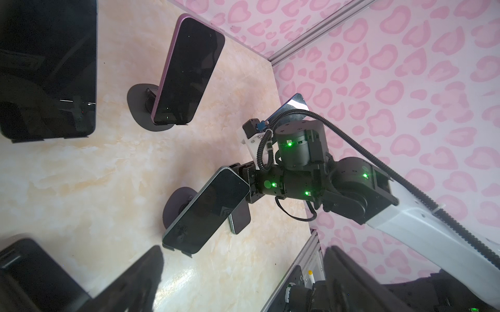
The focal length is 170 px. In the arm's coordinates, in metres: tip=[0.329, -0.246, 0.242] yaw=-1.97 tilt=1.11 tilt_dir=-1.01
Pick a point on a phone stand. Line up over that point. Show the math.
Phone stand: pixel (141, 95)
Spot straight below the gripper: (111, 239)
Gap right in the picture ≈ -0.004 m
Gap up in the picture ≈ 0.214 m
Picture right, in the arm's axes = (cos(yaw), sin(yaw)) = (cos(-1.97), sin(-1.97)) = (-0.389, -0.921)
Picture up, in the arm's axes = (-sin(yaw), cos(yaw)) = (0.921, -0.389)
Move = gap right · picture right + gap up · picture up = -0.004 · (-0.389, -0.921) + 0.214 · (0.921, -0.389) = (0.199, -0.080) m
Goal = tip + move = (0.329, -0.246) + (0.199, -0.080) = (0.528, -0.326) m
Distance to move = √(0.199² + (-0.080)²) = 0.214 m
Already lined up (within 0.02 m)? 0.214 ≥ 0.02, so no
